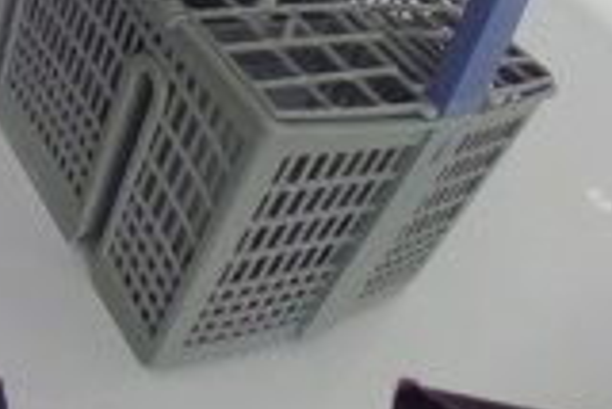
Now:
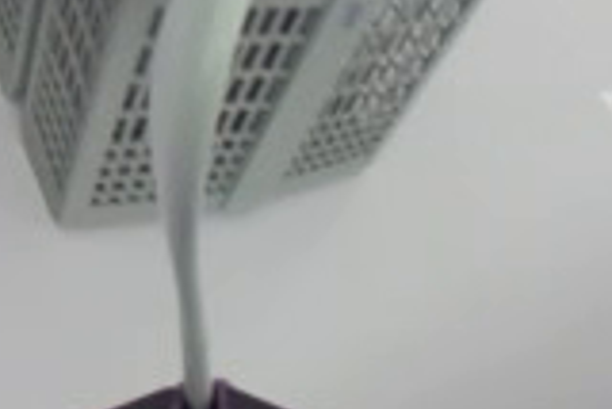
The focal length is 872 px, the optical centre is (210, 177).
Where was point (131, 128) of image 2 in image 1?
[236, 270]
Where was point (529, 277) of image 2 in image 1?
[564, 372]
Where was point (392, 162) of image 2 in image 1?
[430, 277]
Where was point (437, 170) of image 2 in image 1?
[468, 282]
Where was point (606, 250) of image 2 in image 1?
out of view
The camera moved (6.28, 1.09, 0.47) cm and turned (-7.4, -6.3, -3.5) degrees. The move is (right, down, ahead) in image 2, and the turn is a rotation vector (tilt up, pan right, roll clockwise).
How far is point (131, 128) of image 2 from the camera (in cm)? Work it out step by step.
In image 1: (236, 270)
Lens distortion: small
Without the rotation = (236, 270) rotated by (7.4, 6.3, 3.5) degrees = (330, 162)
Disparity in x = 330 - 131 = 199 px
Pixels from centre = 330 - 210 = 120 px
Depth = (focal length * move right - pixels from centre * move ahead) / disparity = (872 * 6.28 - 120 * 0.47) / 199 = (5476.16 - 56.4) / 199 = 5419.76 / 199 = 27.2 cm
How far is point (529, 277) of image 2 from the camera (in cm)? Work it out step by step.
In image 1: (564, 372)
Lens distortion: too large to triangulate
Estimated depth ~ 36.3 cm
